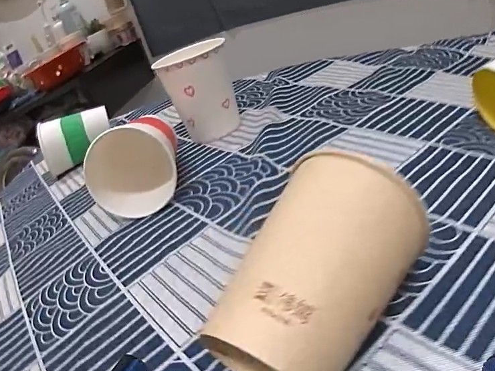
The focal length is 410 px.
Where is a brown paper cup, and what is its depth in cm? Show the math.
Pixel: (346, 230)
Endpoints: (255, 238), (382, 311)
Size in the image = √((382 - 255)² + (311 - 238)²) = 146 px
Physical size ≈ 5.4 cm
Distance = focal length · physical size / size in the image = 410 · 5.4 / 146 = 15.2 cm
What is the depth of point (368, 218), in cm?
14.7
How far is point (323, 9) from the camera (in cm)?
93.7
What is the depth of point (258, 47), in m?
1.017
